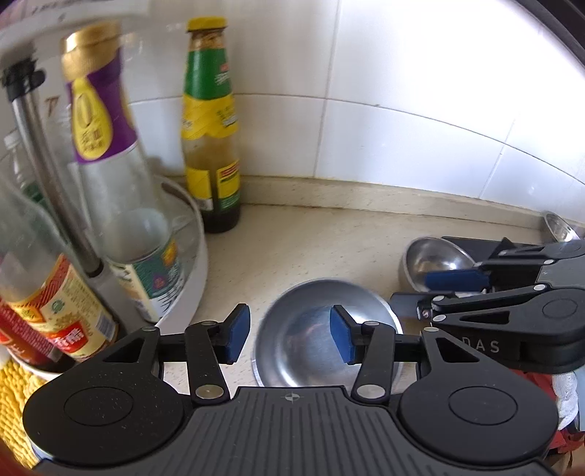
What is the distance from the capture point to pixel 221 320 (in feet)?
0.91

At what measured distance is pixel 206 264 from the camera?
0.29 meters

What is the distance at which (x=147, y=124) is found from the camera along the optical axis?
0.32 meters

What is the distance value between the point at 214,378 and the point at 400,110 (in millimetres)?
380

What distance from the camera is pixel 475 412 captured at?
44 millimetres

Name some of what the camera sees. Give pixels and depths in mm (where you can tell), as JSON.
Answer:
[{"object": "white round rack", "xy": [189, 271], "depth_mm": 245}, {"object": "steel ladle", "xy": [559, 226]}, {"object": "tall sauce bottle", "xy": [210, 127], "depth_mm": 253}]

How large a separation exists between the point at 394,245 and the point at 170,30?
16.71 inches

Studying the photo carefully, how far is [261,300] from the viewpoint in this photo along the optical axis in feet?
0.98

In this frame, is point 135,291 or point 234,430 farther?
point 135,291

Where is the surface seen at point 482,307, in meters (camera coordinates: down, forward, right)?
(0.031, 0.115, 0.099)

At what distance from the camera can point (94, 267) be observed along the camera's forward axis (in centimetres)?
26.2

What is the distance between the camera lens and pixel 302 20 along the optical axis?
0.23 meters

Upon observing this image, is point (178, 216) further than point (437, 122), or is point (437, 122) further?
point (437, 122)

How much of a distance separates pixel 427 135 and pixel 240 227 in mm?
310

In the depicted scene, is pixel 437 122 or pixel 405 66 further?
pixel 437 122

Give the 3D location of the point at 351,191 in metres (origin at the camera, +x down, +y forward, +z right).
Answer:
(-0.087, 0.404, 0.089)

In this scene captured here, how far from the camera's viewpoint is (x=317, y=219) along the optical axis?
0.41 metres

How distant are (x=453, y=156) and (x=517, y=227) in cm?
28.4
